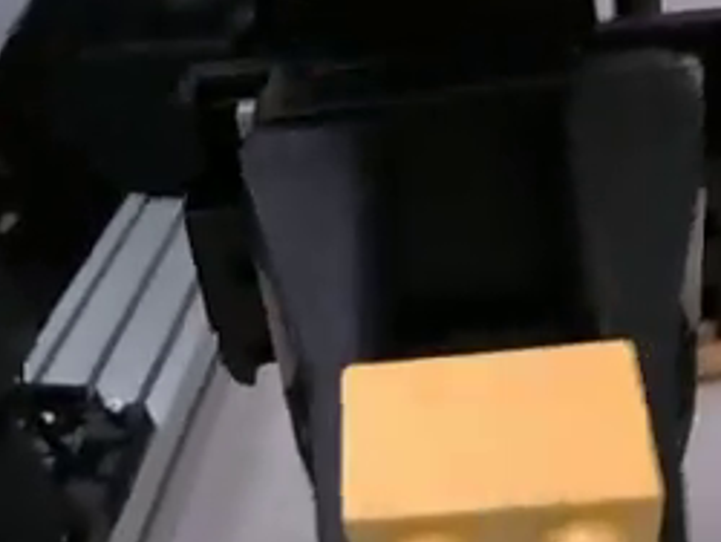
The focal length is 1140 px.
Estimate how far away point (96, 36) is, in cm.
27.8
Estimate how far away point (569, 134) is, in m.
0.17
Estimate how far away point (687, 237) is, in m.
0.15
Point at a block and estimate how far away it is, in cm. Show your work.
Location: (506, 462)
Opposite edges: (344, 522), (663, 490)
Span in the image = √((663 - 344)² + (522 - 490)²) = 321 px
Physical span ≈ 3.1 cm
Depth = focal length × physical span / span in the image = 1140 × 3.1 / 321 = 11.0 cm
